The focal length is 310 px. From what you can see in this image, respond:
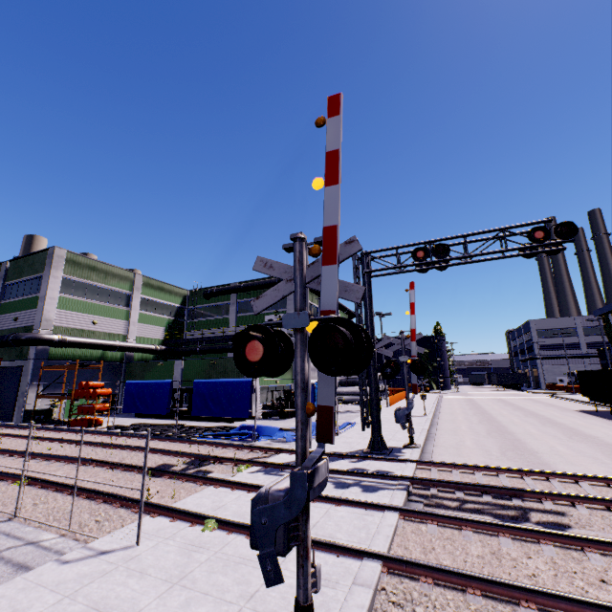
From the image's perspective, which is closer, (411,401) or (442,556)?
(442,556)

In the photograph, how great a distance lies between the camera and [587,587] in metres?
4.66

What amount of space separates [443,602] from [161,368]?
30707mm

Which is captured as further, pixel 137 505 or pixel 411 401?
pixel 411 401

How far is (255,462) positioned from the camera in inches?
436

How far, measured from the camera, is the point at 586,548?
555cm

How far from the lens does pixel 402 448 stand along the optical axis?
13211mm

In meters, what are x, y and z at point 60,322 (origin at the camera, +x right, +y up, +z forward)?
(-21.97, -1.50, 27.41)

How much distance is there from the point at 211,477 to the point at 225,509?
2.02 metres

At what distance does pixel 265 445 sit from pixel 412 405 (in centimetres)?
733

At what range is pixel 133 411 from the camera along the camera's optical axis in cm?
1914

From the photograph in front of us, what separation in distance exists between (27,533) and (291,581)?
6207mm

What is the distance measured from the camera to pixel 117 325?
3216 centimetres

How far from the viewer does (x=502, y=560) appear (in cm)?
535

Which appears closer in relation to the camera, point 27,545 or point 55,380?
point 27,545

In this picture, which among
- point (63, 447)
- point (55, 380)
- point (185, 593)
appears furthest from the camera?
point (55, 380)

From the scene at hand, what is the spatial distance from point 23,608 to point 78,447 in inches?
471

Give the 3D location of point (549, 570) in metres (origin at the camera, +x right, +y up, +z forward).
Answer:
(4.04, -4.39, 5.08)

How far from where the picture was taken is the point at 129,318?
1314 inches

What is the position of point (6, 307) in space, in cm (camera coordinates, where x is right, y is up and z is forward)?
(-2861, -14, 2920)

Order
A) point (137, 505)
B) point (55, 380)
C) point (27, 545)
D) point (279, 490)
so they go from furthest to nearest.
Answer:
point (55, 380) > point (137, 505) > point (27, 545) > point (279, 490)

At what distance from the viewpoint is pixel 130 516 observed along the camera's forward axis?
7.07 m

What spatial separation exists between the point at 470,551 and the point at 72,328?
33461mm
